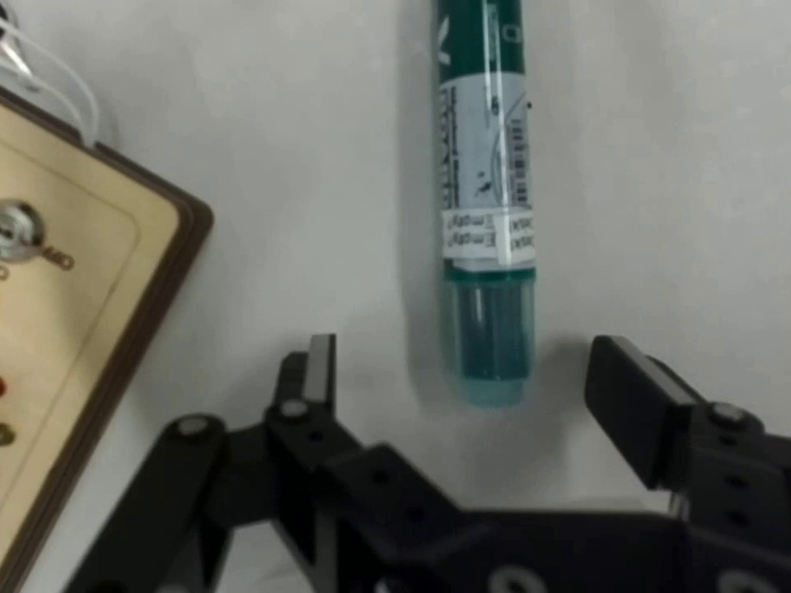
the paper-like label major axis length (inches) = 1.8
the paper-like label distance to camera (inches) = 5.8
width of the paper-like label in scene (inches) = 0.8
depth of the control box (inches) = 5.8
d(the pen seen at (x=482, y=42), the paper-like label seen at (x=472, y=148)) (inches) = 1.0
